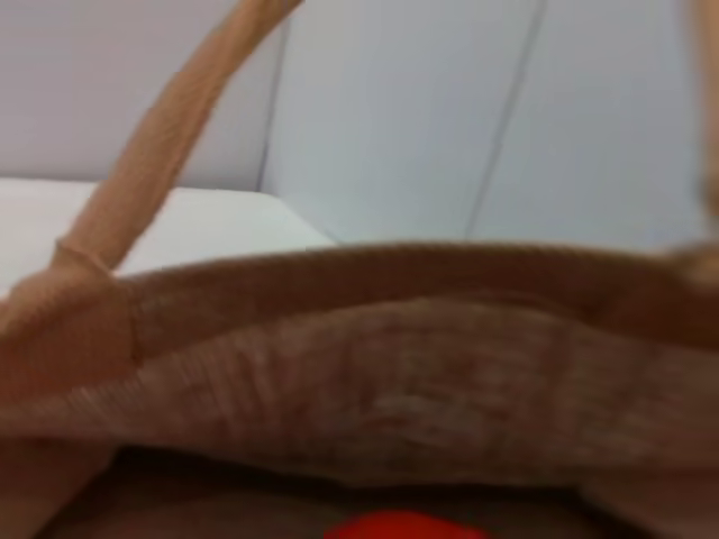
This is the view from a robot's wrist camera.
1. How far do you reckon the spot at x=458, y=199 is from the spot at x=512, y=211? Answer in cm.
Approximately 6.8cm.
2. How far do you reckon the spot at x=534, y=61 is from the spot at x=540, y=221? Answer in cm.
Approximately 11.5cm.
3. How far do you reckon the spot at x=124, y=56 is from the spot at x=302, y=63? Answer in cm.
Approximately 19.5cm.
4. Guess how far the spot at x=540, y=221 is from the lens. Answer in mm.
Approximately 482mm.
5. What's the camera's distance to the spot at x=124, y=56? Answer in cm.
Approximately 71.6cm.
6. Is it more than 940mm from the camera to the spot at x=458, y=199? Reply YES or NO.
NO.
